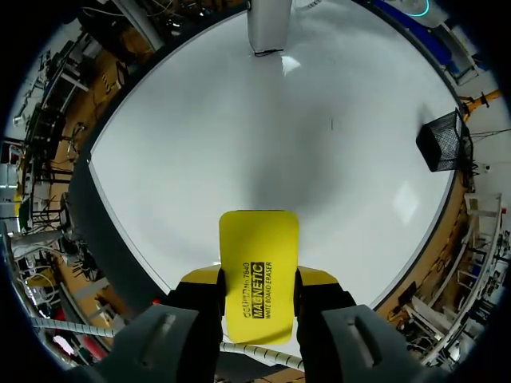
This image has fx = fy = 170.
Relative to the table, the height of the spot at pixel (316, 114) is 0 mm.
